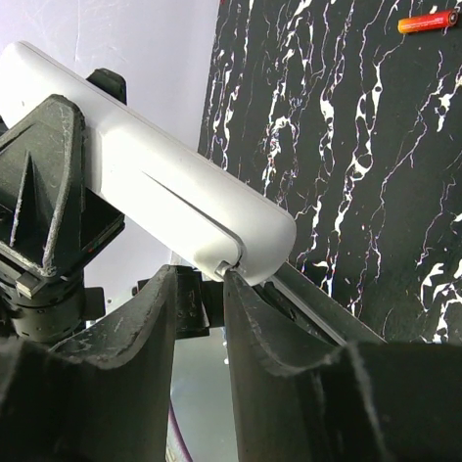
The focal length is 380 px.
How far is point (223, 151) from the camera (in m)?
0.601
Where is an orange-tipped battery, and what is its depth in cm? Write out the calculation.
Pixel: (444, 19)
Edges: (398, 28), (457, 16)
Apparent size = √((457 − 398)² + (28 − 16)²) = 60 px
Real size ≈ 4.2 cm
Depth = focal length × real size ÷ apparent size = 380 × 4.2 ÷ 60 = 26.6 cm
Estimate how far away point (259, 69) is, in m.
0.503
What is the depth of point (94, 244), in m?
0.196
